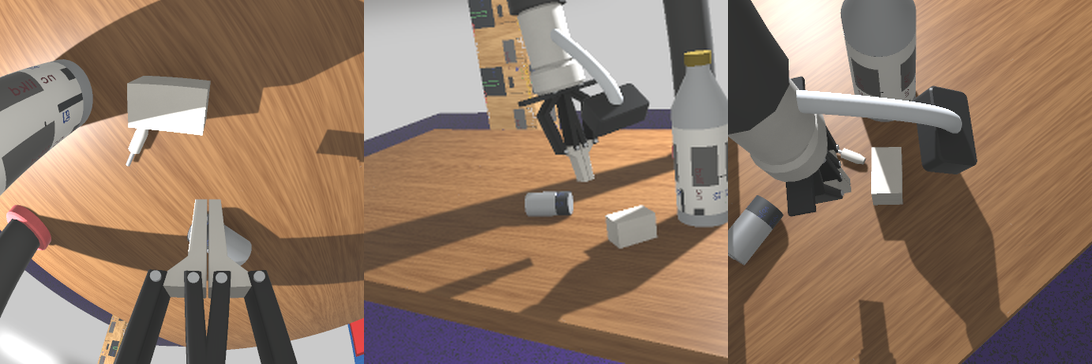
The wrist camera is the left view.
the block near <168, 104> left/right of gripper	left
sideways offset of the plug near <137, 144> from fingertips	left 0.06 m
the block near <168, 104> forward offset from the jaw tips along the gripper's pointing direction	0.05 m
